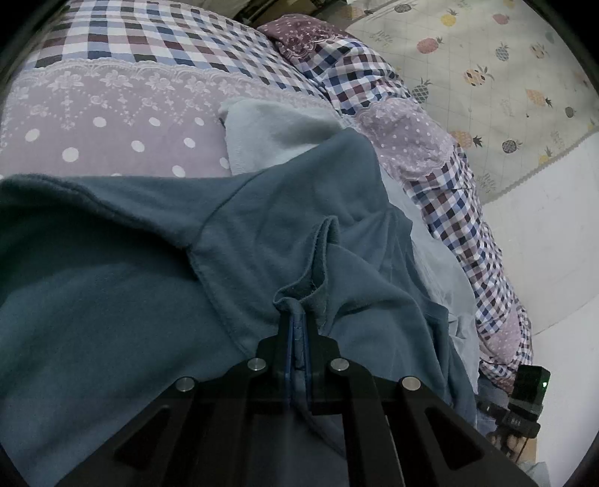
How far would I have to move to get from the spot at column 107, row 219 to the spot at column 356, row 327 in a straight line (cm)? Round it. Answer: 15 centimetres
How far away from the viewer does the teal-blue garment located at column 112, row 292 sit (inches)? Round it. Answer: The teal-blue garment located at column 112, row 292 sits about 3 inches away.
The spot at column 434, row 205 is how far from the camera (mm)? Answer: Estimated at 516 millimetres.
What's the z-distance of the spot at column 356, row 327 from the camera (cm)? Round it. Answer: Close to 14 centimetres.
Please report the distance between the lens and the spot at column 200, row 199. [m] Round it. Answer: Maybe 0.10 metres.
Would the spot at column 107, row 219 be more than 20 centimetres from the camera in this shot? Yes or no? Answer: No.
